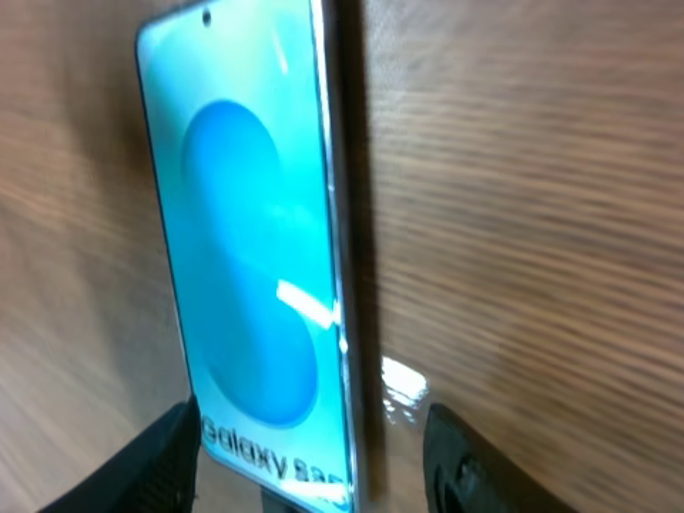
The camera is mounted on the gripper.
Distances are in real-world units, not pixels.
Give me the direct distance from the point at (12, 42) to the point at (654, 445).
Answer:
Just about 10 inches.
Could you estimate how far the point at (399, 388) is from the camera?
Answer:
Around 5 inches.
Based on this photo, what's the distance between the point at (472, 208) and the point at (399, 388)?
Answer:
~2 inches
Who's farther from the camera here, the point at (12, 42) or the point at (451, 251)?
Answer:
the point at (12, 42)
